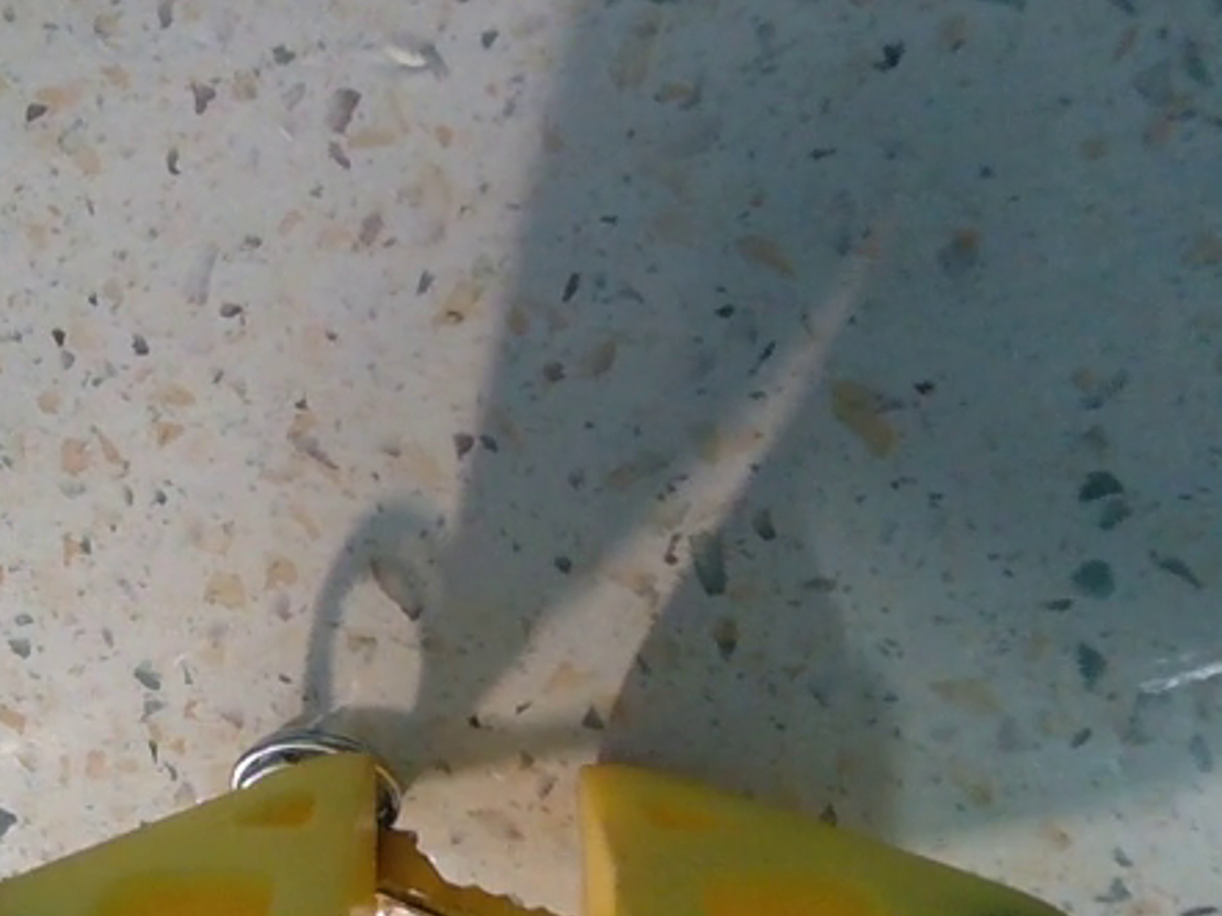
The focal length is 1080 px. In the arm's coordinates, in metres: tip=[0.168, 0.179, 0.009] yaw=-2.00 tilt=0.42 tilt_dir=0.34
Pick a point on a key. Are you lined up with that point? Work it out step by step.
Key: pixel (475, 914)
Spot straight below the gripper: (488, 800)
Offset right in the picture ≈ -0.002 m
Offset up in the picture ≈ -0.011 m
Picture right, in the arm's axes = (cos(yaw), sin(yaw)) = (cos(-2.00), sin(-2.00)) = (-0.416, -0.909)
Picture up, in the arm's axes = (-sin(yaw), cos(yaw)) = (0.909, -0.416)
Move = offset right × picture right + offset up × picture up = -0.002 × (-0.416, -0.909) + (-0.011) × (0.909, -0.416) = (-0.009, 0.006) m
New position = tip + move = (0.168, 0.179) + (-0.009, 0.006) = (0.159, 0.185) m
Length of the move = √((-0.009)² + 0.006²) = 0.011 m
Lined up (within 0.02 m)? 0.011 < 0.02, so yes
